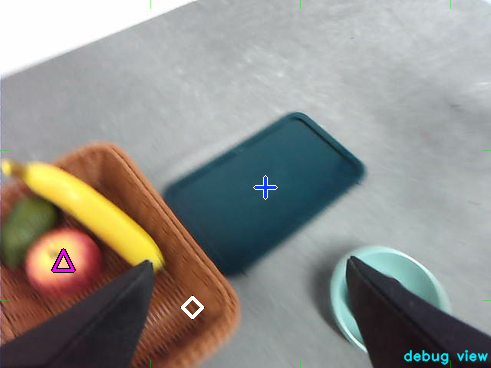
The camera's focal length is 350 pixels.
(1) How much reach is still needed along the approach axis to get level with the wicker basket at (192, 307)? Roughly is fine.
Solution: 216 mm
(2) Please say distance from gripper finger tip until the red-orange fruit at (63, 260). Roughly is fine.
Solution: 295 mm
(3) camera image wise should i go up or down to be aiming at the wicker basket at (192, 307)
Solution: down
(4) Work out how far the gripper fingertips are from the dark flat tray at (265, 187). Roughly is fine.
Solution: 373 mm
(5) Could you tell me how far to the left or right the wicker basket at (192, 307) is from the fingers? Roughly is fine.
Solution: 68 mm to the left
